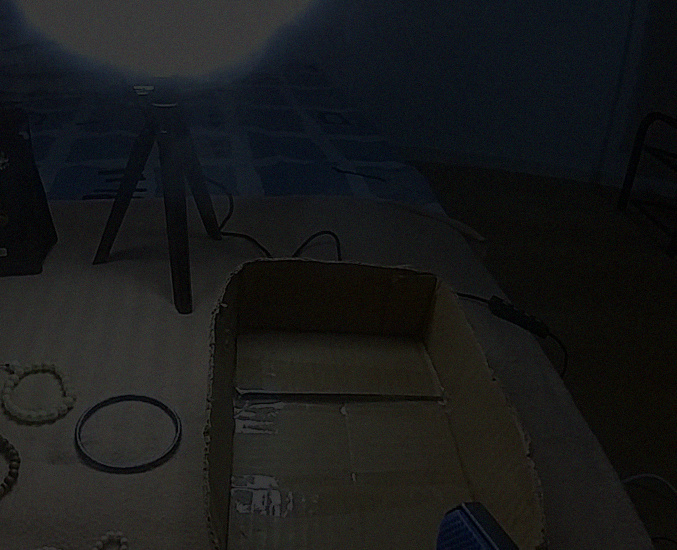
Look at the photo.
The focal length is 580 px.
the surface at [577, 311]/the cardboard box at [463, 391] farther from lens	the surface at [577, 311]
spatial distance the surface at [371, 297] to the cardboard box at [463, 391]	0.113 m
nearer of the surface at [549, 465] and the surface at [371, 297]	the surface at [549, 465]
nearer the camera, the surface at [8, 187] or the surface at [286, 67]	the surface at [8, 187]
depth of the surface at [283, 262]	0.444 m
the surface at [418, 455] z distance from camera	0.373 m
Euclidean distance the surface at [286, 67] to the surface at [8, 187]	1.193 m
